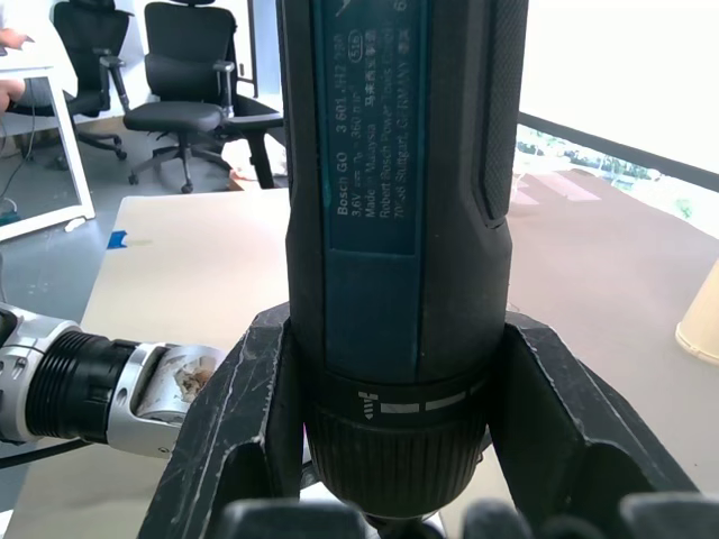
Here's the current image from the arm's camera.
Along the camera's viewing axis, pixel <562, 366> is 66 millimetres out.
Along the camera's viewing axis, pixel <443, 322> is 67 millimetres out.
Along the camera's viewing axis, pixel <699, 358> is 384 millimetres out.
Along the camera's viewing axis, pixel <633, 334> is 406 millimetres out.
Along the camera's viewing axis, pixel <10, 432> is 206 millimetres out.
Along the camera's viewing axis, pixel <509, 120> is 62 millimetres out.
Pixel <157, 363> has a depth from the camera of 227 millimetres.
